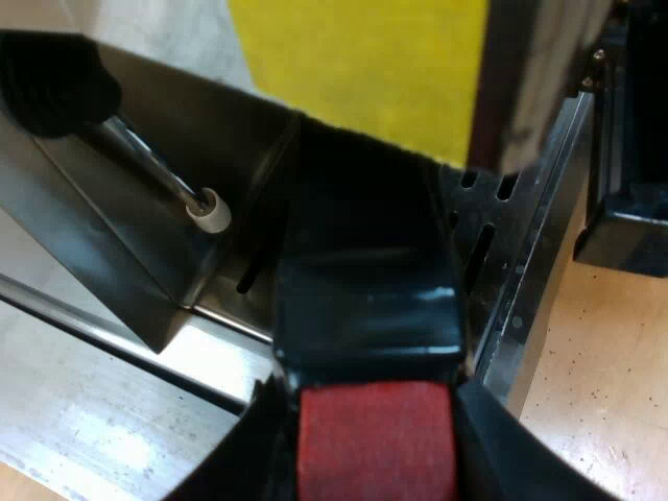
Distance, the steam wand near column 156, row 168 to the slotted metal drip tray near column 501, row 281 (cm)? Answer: 13.2
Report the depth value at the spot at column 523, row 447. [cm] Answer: 8.4
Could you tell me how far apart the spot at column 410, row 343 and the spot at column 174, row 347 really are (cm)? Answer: 18.2
